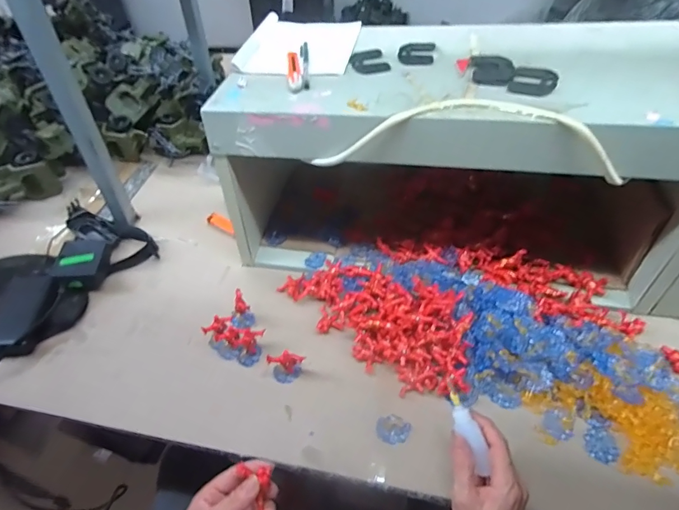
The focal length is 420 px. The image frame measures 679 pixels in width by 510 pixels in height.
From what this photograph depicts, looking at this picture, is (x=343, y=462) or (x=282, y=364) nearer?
(x=343, y=462)

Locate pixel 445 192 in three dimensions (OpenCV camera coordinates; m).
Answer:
(0.183, -0.109, 0.755)

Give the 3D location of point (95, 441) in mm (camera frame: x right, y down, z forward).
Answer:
(-668, 510, 1092)

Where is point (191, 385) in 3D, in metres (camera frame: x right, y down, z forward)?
(-0.208, 0.182, 0.571)

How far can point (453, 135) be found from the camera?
0.484 metres

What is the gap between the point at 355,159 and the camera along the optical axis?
509 millimetres

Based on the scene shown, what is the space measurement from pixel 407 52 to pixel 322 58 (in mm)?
116

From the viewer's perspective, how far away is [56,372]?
559mm

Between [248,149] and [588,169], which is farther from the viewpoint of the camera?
[248,149]

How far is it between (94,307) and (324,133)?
0.451 meters

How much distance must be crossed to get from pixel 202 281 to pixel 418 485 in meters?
0.428

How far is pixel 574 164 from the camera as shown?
479 mm

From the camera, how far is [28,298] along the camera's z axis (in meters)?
0.604

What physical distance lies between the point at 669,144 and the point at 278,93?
42.1 cm

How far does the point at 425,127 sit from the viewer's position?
1.566 ft

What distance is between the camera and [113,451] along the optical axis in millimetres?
1103

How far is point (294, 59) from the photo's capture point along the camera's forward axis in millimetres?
585

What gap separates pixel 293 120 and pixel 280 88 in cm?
6.9

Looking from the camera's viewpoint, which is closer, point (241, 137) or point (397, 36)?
point (241, 137)

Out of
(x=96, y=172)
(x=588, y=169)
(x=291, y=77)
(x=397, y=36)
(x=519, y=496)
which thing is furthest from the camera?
(x=96, y=172)

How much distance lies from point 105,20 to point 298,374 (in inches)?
48.18

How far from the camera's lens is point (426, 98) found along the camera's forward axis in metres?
0.499

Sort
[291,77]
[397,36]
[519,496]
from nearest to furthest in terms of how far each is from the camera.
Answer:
[519,496], [291,77], [397,36]
